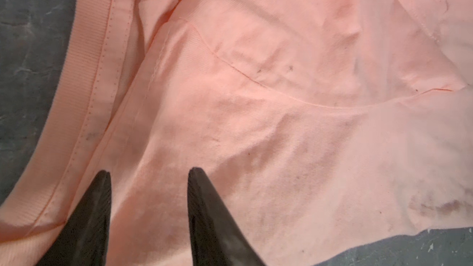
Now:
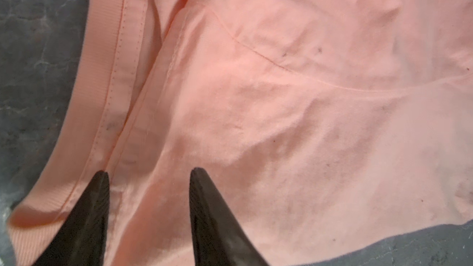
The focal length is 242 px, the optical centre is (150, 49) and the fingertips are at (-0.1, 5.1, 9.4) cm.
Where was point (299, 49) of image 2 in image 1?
[273, 66]
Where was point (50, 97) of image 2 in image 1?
[29, 105]
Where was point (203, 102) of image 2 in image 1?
[183, 114]
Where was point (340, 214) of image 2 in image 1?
[308, 225]
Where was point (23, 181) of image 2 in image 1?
out of view
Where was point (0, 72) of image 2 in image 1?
out of view
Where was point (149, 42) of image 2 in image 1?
[132, 53]
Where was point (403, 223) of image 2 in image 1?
[364, 234]
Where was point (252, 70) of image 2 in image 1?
[229, 85]
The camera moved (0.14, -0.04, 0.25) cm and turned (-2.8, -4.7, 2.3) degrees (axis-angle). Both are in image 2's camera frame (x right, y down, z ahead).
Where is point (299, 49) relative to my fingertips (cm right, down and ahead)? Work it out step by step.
Match in image 1: (273, 66)
Lens distortion: small
Corrected for the turn = (273, 66) rotated by (2.8, 4.7, -2.3) degrees = (299, 49)
Parallax in x = 299 − 299 = 0 px, too small to triangulate
Depth ≈ 11.8 cm
Right of the camera = (x − centre x) × depth / focal length = (299 − 150) × 11.8 / 242 = 7.3 cm
Down from the camera = (y − centre y) × depth / focal length = (49 − 49) × 11.8 / 242 = 0.0 cm
Offset = (right, down, depth) − fingertips = (7.3, 0.0, 11.8) − (-0.1, 5.1, 9.4) = (7.4, -5.1, 2.4) cm
Between the fingers? no
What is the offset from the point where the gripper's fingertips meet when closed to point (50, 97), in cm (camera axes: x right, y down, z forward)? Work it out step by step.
Match in image 1: (29, 105)
Lens distortion: small
Corrected for the turn = (29, 105) rotated by (2.8, 4.7, -2.3) degrees = (56, 95)
Parallax in x = 56 − 50 = 6 px, too small to triangulate
Depth ≈ 9.8 cm
Right of the camera = (x − centre x) × depth / focal length = (50 − 150) × 9.8 / 242 = -4.0 cm
Down from the camera = (y − centre y) × depth / focal length = (97 − 49) × 9.8 / 242 = 1.9 cm
Offset = (right, down, depth) − fingertips = (-4.0, 1.9, 9.8) − (-0.1, 5.1, 9.4) = (-3.9, -3.2, 0.4) cm
Between the fingers? no
